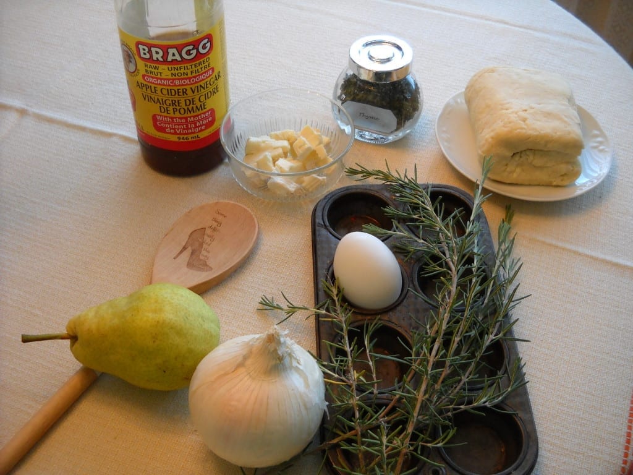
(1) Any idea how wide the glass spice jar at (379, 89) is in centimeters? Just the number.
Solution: 7.3
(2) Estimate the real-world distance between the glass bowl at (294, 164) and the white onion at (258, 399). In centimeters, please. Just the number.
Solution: 24.5
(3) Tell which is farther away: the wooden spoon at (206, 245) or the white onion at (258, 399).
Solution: wooden spoon
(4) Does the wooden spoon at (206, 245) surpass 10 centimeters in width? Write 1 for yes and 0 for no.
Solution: 0
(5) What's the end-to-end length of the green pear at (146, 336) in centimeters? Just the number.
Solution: 12.9
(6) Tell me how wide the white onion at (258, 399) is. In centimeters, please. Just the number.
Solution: 8.4
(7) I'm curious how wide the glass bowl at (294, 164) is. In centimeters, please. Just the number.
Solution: 11.1
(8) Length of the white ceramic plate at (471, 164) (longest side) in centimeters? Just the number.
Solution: 14.8
